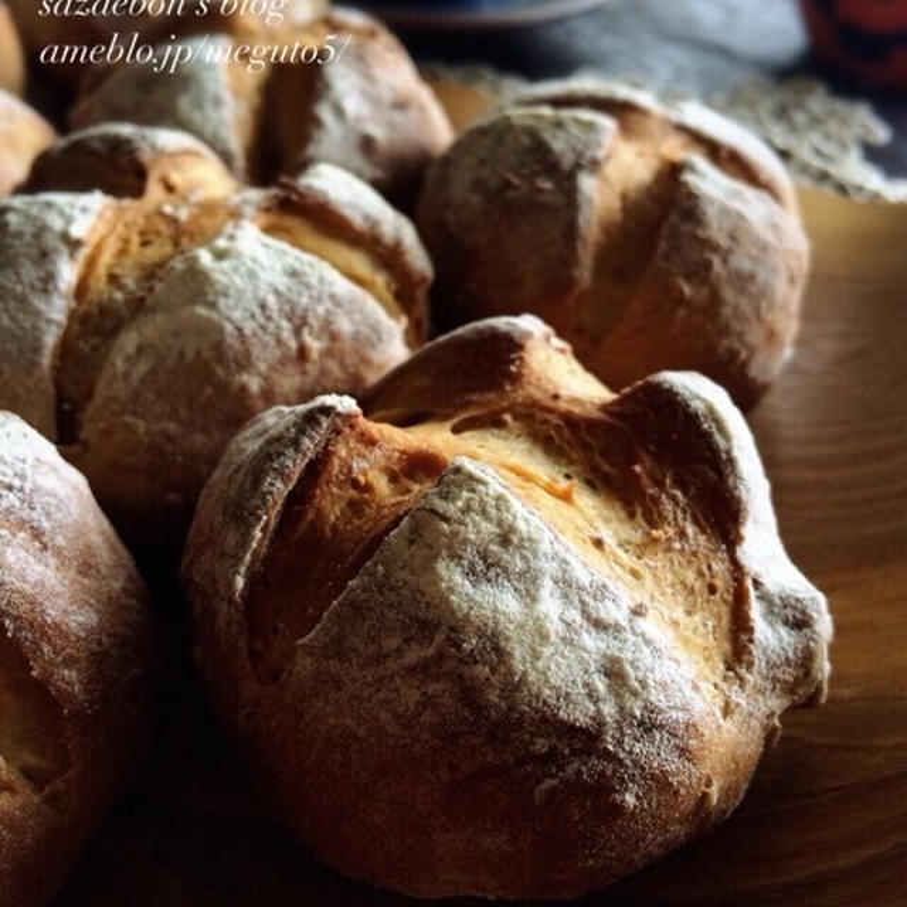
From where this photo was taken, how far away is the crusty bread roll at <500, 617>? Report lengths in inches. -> Close to 10.4 inches.
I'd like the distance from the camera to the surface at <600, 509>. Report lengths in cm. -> Maybe 28.7 centimeters.
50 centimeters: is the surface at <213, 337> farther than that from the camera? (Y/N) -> N
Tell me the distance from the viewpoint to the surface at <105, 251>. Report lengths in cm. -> Close to 33.0 centimeters.
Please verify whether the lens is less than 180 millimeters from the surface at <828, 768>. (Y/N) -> N
